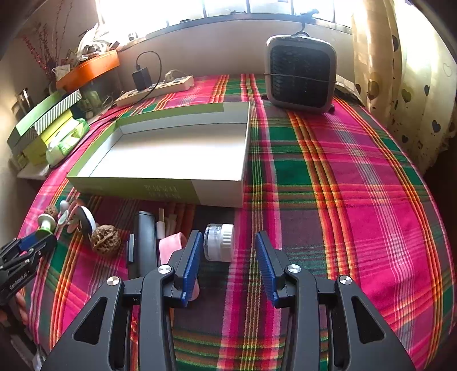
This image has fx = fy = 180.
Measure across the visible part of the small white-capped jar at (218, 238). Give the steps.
Actual span ~ 2.7 cm
Edge pixels: (217, 261), (219, 223)
Span in pixels = sqrt((219 - 217)**2 + (261 - 223)**2) = 38 px
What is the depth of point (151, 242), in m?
0.121
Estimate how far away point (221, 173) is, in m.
0.184
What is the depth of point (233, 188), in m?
0.133
